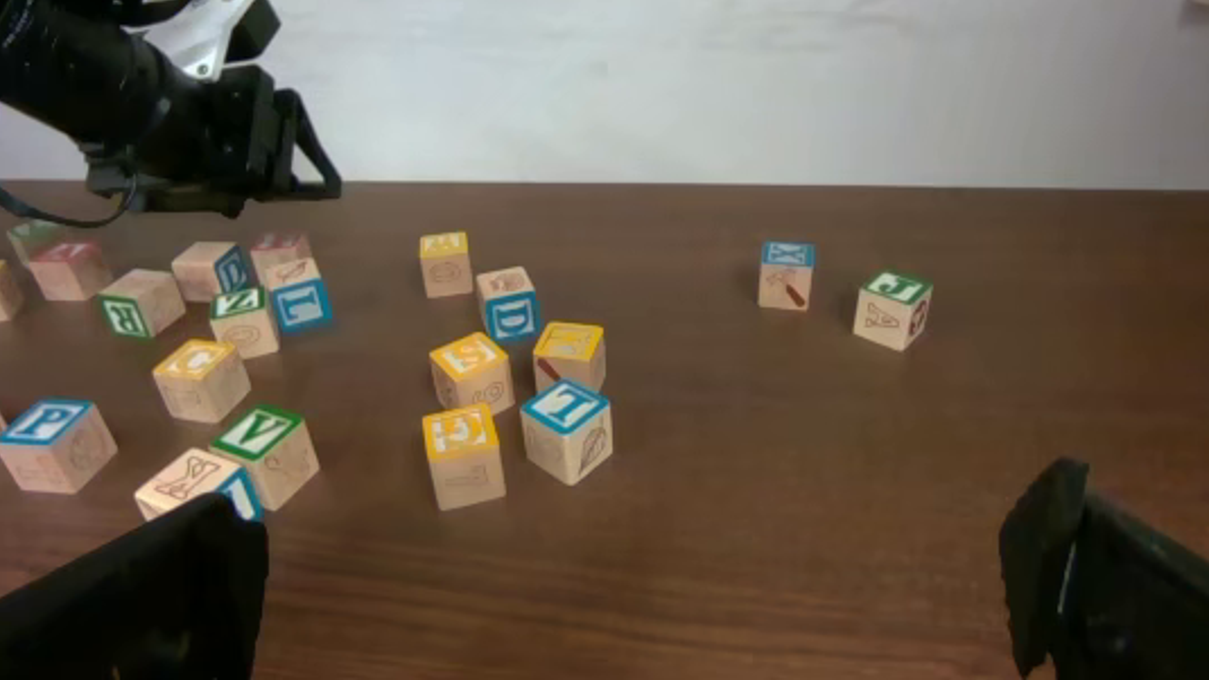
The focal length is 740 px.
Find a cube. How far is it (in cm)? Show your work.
Position in the image: (57, 443)
Edges: (29, 409), (84, 483)
Size in pixels = sqrt((84 - 29)^2 + (483 - 409)^2) = 92 px
True size: about 4.3 cm
Distance = focal length * true size / size in pixels = 740 * 4.3 / 92 = 34.6 cm
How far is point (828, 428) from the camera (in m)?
0.358
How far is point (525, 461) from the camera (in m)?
0.346
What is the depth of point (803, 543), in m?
0.299
